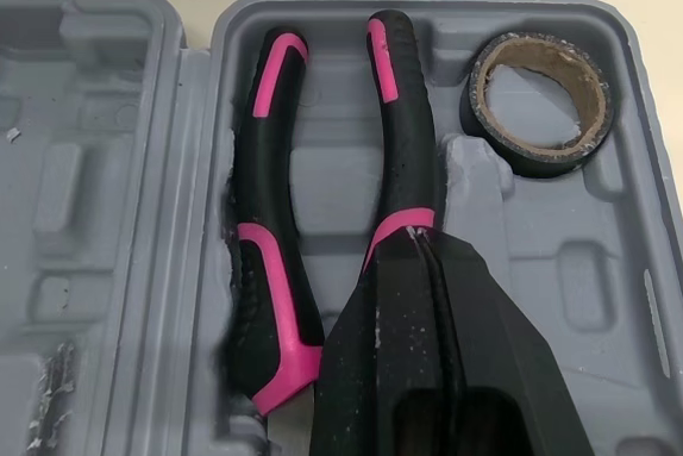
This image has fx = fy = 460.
- Planning a pinch grasp: is the dark tape roll at 545,54 narrower than the 100 mm finger gap?
- Yes
- distance from camera to the dark tape roll at 545,54 (mm)? No need to be exact. Tell me briefly.
- Maybe 134 mm.
